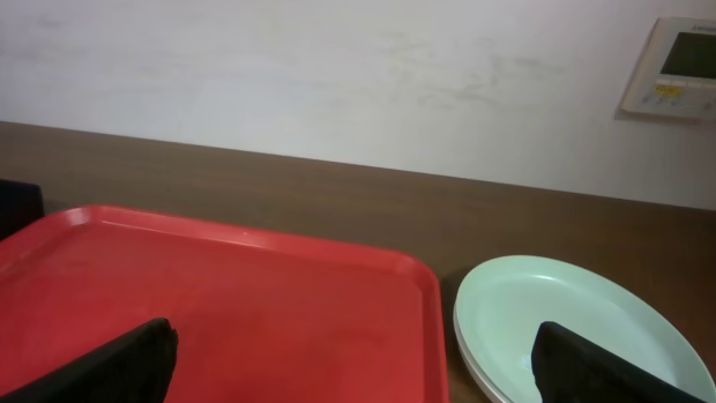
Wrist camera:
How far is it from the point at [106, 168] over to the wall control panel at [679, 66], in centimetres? 81.1 centimetres.
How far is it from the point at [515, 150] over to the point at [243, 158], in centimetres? 44.1 centimetres.
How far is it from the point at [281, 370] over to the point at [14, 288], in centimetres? 24.7 centimetres.
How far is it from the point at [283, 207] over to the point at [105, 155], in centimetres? 31.5 centimetres.
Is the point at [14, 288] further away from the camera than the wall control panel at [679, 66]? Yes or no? No.
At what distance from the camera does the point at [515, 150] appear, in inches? 23.7 inches.
